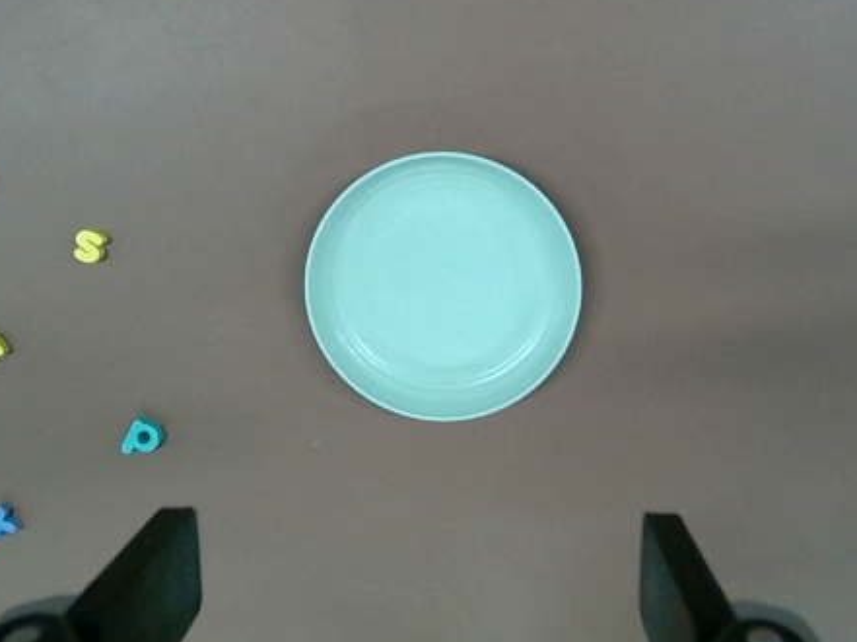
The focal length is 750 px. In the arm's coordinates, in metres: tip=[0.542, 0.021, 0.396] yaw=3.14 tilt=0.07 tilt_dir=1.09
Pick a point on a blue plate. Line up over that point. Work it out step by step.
Blue plate: pixel (444, 263)
Where the gripper would land: (474, 242)
Error right in the image ~ -0.023 m
Error up in the image ~ -0.016 m
Image right, in the arm's axes = (cos(yaw), sin(yaw)) = (cos(3.14), sin(3.14)) = (-1.000, 0.002)
Image up, in the arm's axes = (-sin(yaw), cos(yaw)) = (-0.002, -1.000)
Move = error right * image right + error up * image up = -0.023 * (-1.000, 0.002) + (-0.016) * (-0.002, -1.000) = (0.023, 0.016) m
Target = tip + move = (0.542, 0.021) + (0.023, 0.016) = (0.565, 0.037) m
Distance to move = sqrt(0.023**2 + 0.016**2) = 0.028 m
Lined up before moving (within 0.02 m)? 0.028 >= 0.02, so no
